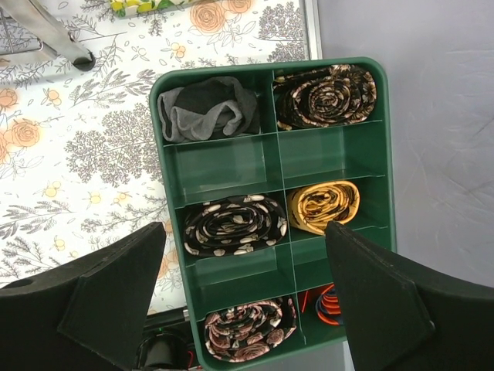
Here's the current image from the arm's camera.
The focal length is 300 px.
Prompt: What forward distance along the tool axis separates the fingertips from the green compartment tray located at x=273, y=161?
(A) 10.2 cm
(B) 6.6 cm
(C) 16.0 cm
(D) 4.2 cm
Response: (C) 16.0 cm

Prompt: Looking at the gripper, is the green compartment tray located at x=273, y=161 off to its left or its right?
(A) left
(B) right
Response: (B) right

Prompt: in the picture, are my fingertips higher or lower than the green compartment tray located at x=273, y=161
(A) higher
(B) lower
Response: (B) lower

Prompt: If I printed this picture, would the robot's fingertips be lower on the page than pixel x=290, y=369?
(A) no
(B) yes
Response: (A) no

